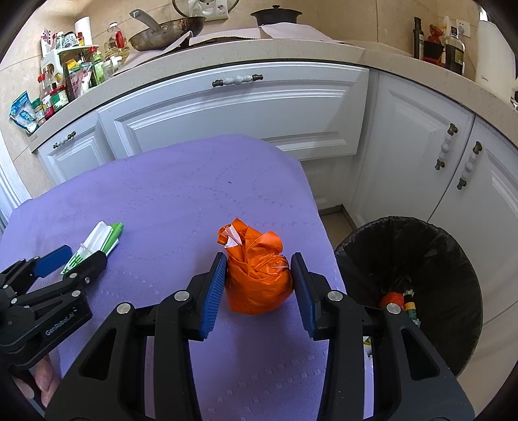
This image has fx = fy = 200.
Let's figure out how wide the balled orange plastic bag is. (Unit: cm) -> Around 3.3 centimeters.
What depth would a depth sensor at the camera report for the balled orange plastic bag? (Unit: cm) -> Around 9.8 centimeters.
How far off is the black trash bin from whoever took this picture? (Unit: cm) -> Around 27.9 centimeters.
